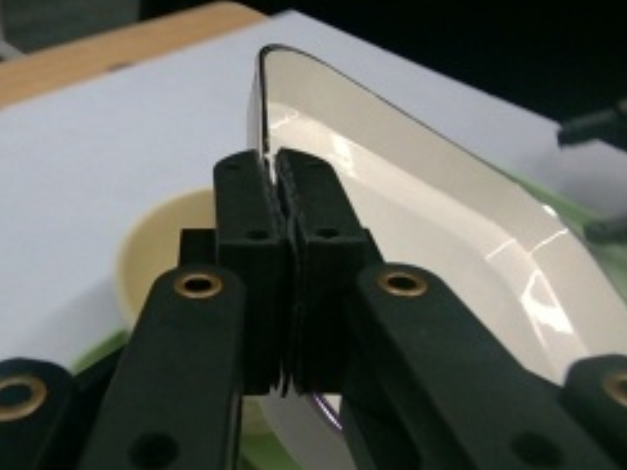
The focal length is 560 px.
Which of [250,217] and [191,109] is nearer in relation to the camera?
[250,217]

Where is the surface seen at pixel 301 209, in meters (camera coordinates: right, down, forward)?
(-0.002, -0.004, 0.091)

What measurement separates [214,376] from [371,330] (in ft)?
0.07

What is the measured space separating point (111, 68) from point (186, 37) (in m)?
0.12

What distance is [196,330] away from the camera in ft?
0.22

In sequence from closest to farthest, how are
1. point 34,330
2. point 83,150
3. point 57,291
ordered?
point 34,330, point 57,291, point 83,150

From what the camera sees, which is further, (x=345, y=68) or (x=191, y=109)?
(x=345, y=68)

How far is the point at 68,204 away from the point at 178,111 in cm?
14.7

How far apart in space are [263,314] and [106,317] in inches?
8.75

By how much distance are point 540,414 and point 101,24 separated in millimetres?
2219

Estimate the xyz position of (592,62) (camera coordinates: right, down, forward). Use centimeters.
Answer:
(42.2, -26.5, 91.4)

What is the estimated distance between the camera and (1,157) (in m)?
0.35

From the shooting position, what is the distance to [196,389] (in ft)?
0.19

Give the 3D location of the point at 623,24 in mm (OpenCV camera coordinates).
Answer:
(445, -307, 872)

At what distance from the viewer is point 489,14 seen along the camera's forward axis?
968 mm

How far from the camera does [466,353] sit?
66mm

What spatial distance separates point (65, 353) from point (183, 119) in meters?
0.24

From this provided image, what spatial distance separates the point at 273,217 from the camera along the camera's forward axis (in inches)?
3.63

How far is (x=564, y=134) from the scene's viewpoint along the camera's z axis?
1.528ft

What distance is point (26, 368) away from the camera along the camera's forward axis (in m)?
0.06

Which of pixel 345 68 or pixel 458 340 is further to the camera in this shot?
pixel 345 68

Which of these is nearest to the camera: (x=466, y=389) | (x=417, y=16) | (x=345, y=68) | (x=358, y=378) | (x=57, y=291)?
(x=466, y=389)

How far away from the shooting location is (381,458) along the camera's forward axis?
0.244ft
